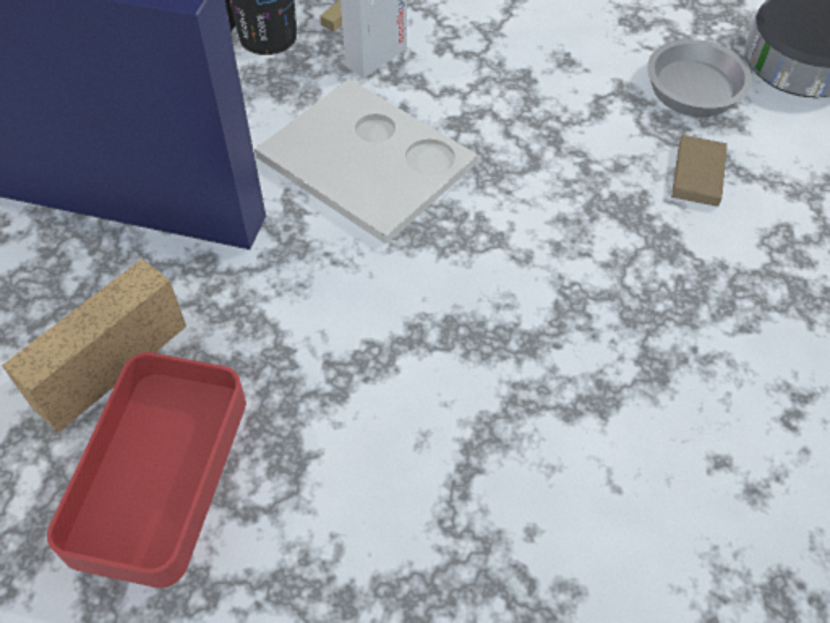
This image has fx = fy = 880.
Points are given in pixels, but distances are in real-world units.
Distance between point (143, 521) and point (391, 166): 26.9 centimeters
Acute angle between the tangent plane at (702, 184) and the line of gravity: 89°
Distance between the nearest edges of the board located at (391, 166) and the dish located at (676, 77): 14.0 centimeters
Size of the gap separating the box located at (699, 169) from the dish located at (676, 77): 2.4 centimeters
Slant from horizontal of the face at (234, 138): 89°
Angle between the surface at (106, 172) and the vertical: 0°
